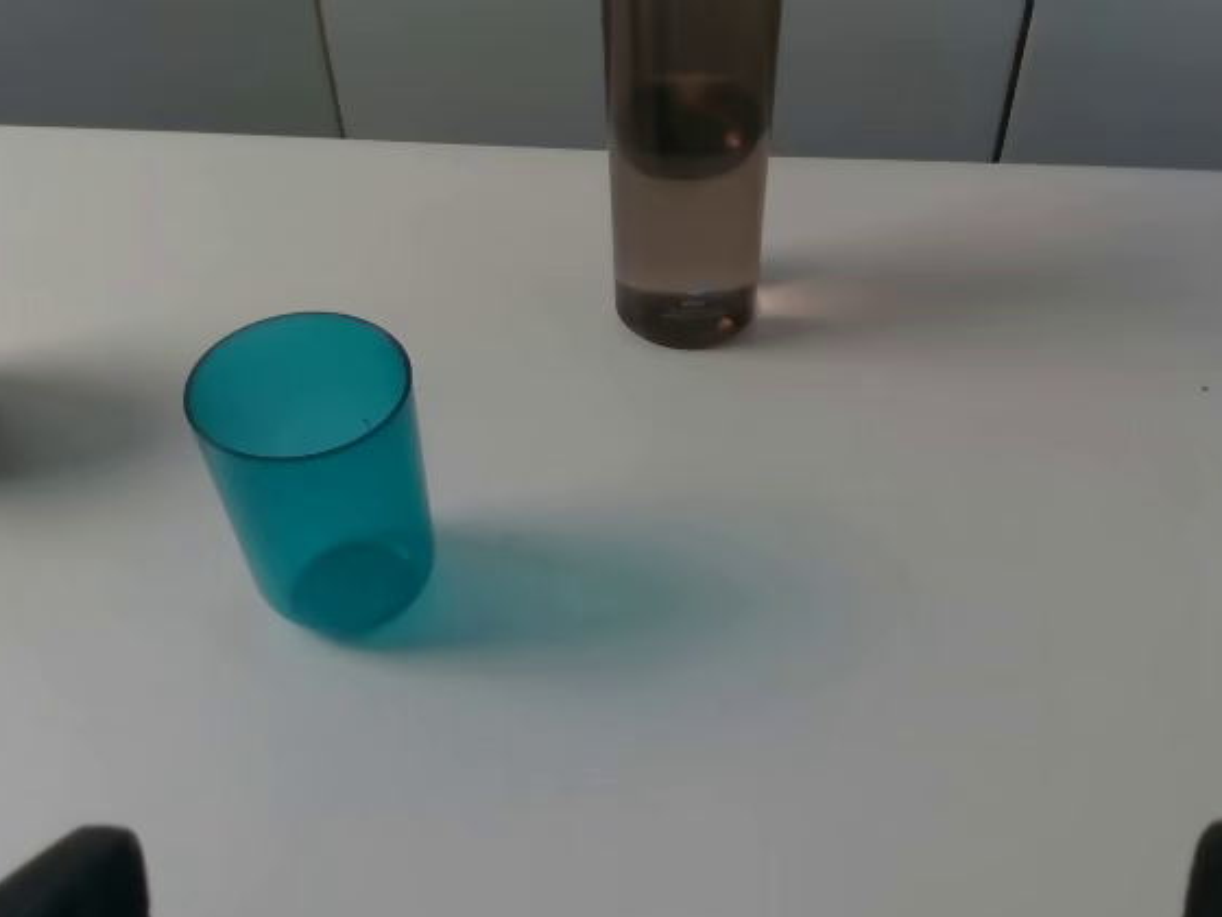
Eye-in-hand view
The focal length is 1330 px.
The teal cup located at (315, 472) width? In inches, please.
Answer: Looks like 2.5 in.
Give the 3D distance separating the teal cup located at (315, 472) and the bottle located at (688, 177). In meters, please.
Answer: Roughly 0.203 m.
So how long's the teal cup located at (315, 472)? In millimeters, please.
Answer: It's 111 mm long.
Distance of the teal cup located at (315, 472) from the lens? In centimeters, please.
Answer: Its depth is about 39.6 cm.
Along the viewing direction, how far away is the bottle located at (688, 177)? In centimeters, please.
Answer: It's about 51.3 cm away.
